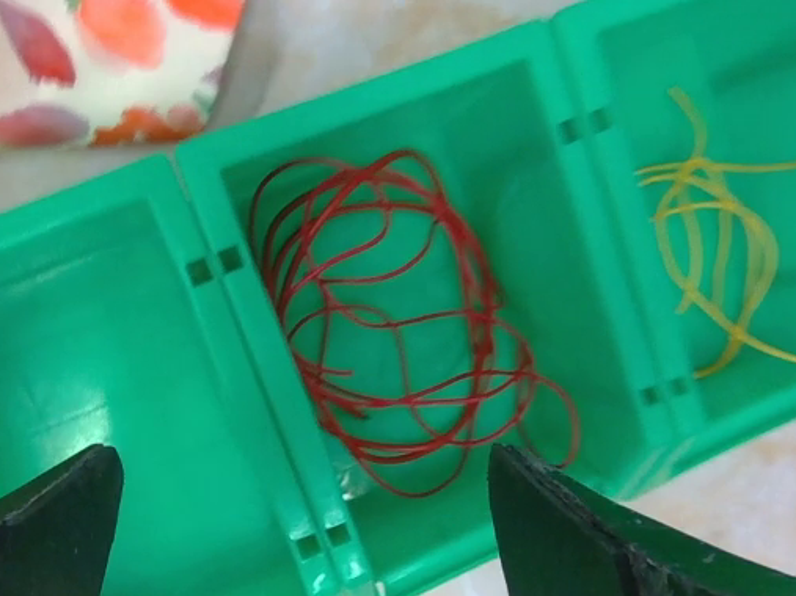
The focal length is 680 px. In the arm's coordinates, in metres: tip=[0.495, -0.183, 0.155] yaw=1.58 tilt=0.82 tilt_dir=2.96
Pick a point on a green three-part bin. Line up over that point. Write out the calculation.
Green three-part bin: at (68, 328)
Going straight down, the gripper lands at: (267, 429)
Gap right in the picture ≈ -0.067 m
Gap up in the picture ≈ 0.030 m
Picture right, in the arm's axes = (cos(yaw), sin(yaw)) = (cos(1.58), sin(1.58)) = (-0.009, 1.000)
Picture up, in the arm's axes = (-sin(yaw), cos(yaw)) = (-1.000, -0.009)
Move = gap right × picture right + gap up × picture up = -0.067 × (-0.009, 1.000) + 0.030 × (-1.000, -0.009) = (-0.029, -0.067) m
Target = tip + move = (0.495, -0.183) + (-0.029, -0.067) = (0.466, -0.250) m
Length of the move = √((-0.029)² + (-0.067)²) = 0.073 m
Lined up before moving (within 0.02 m)? 0.073 ≥ 0.02, so no
